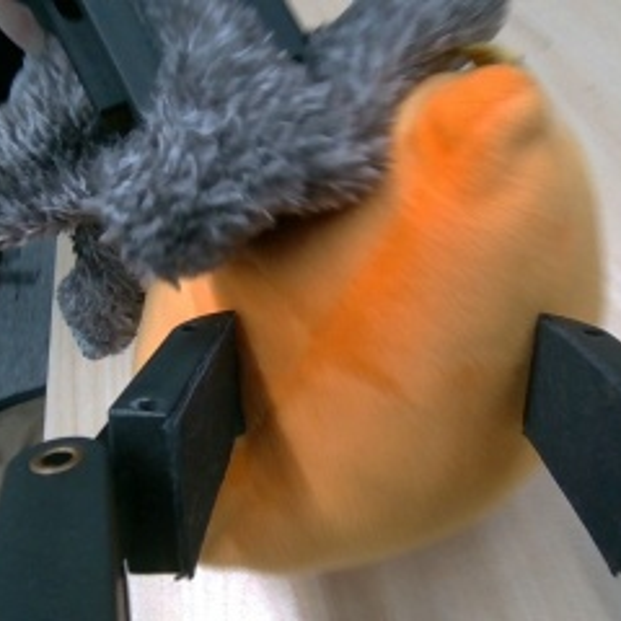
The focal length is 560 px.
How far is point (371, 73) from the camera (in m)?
0.102
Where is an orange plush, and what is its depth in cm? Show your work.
Position in the image: (392, 291)
Opposite edges: (293, 220), (501, 497)
Span in the image = √((501 - 293)² + (497 - 220)²) = 346 px
Physical span ≈ 6.7 cm
Depth = focal length · physical span / span in the image = 560 · 6.7 / 346 = 10.8 cm
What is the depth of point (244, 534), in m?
0.101
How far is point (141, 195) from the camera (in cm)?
9.0
